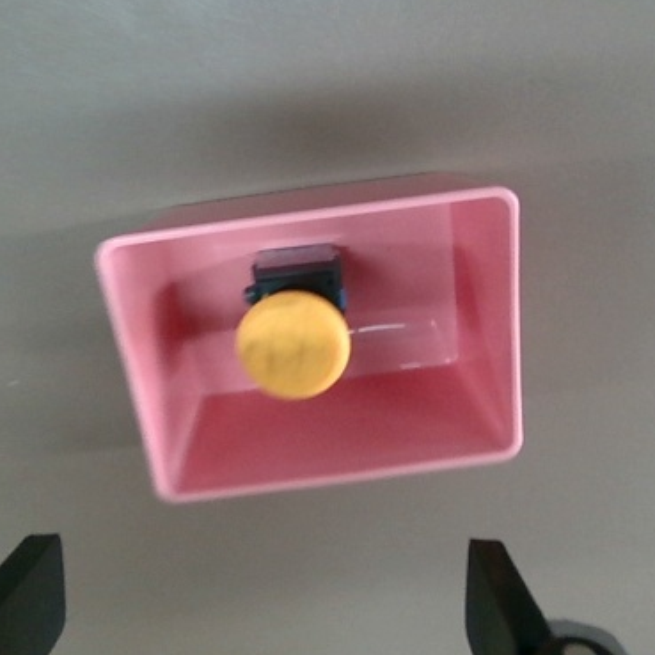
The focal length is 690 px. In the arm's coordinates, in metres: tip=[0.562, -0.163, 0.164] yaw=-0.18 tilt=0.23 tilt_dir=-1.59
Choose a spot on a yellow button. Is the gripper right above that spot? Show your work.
Yellow button: pixel (295, 343)
Spot straight below the gripper: (274, 397)
Offset right in the picture ≈ 0.007 m
Offset up in the picture ≈ 0.021 m
Picture right, in the arm's axes = (cos(yaw), sin(yaw)) = (cos(-0.18), sin(-0.18)) = (0.984, -0.179)
Picture up, in the arm's axes = (-sin(yaw), cos(yaw)) = (0.179, 0.984)
Move = offset right × picture right + offset up × picture up = 0.007 × (0.984, -0.179) + 0.021 × (0.179, 0.984) = (0.011, 0.019) m
Target = tip + move = (0.562, -0.163) + (0.011, 0.019) = (0.573, -0.144) m
Distance to move = √(0.011² + 0.019²) = 0.022 m
Lined up (within 0.02 m)? 0.022 ≥ 0.02, so no
